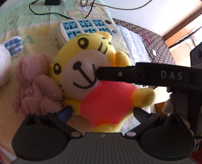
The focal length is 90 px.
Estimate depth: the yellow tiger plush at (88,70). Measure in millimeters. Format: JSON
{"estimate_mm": 120}
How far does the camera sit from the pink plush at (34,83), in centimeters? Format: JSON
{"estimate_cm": 10.9}
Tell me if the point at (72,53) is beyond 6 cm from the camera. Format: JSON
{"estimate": true}
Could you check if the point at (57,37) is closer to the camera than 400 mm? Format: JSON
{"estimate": true}
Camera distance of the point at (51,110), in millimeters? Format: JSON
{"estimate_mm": 107}
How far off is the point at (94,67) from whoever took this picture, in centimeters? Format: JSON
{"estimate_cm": 12.2}
